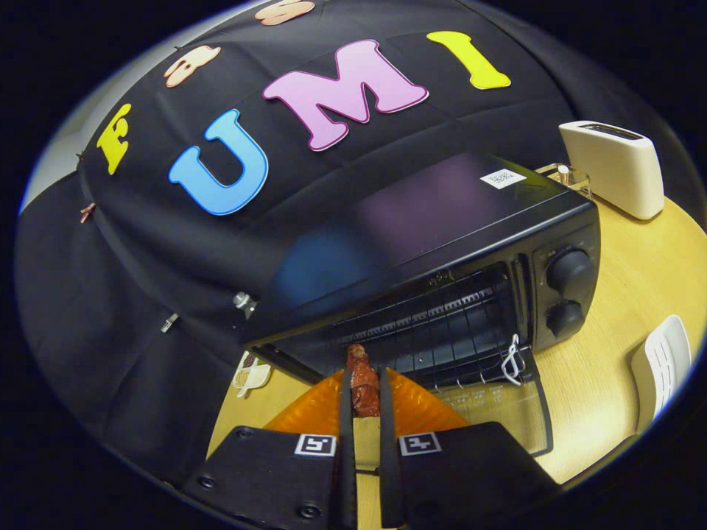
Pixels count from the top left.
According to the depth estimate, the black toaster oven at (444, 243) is 14.3 cm from the camera.
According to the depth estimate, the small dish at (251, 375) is 46.5 cm from the camera.
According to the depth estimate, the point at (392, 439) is 6.3 cm from the camera.
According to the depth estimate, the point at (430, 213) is 18.7 cm from the camera.
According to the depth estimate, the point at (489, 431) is 5.3 cm from the camera.
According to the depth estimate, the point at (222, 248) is 72.7 cm from the camera.
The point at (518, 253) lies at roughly 11.2 cm from the camera.
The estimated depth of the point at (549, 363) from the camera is 16.4 cm.
